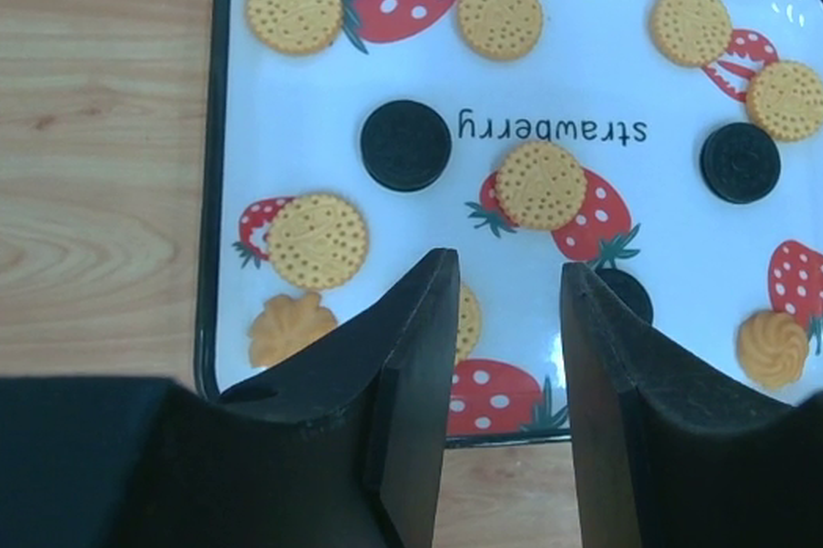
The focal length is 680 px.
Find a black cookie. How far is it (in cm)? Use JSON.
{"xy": [404, 132], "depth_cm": 35.4}
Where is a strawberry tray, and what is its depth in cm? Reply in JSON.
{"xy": [704, 261], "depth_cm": 38.0}
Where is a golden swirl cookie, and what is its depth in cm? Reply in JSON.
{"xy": [775, 339], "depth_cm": 37.4}
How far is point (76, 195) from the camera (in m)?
0.325
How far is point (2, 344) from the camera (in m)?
0.309
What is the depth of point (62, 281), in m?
0.318
